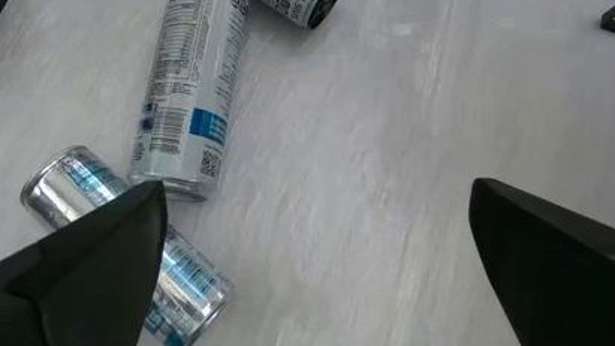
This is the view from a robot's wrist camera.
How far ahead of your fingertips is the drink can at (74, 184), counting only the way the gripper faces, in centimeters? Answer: roughly 16.8 cm
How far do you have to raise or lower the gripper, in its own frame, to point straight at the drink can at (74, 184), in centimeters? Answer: down: 7.9 cm
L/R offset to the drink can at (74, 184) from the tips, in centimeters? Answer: left: 13.0 cm
